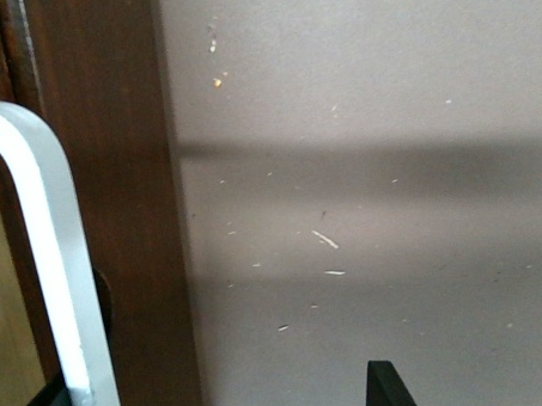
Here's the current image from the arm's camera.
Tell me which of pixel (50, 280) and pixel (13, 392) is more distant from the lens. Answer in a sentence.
It's pixel (13, 392).
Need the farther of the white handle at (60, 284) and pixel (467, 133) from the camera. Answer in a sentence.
That would be pixel (467, 133).
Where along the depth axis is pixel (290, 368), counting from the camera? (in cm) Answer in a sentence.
That's 29.1 cm.
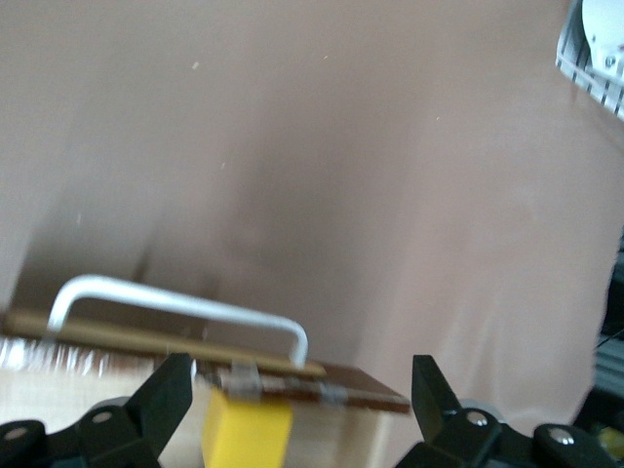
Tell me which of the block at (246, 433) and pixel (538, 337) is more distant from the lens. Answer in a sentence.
It's pixel (538, 337).
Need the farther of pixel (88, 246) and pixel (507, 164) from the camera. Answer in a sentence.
That would be pixel (507, 164).
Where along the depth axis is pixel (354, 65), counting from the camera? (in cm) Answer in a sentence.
That's 45.1 cm.
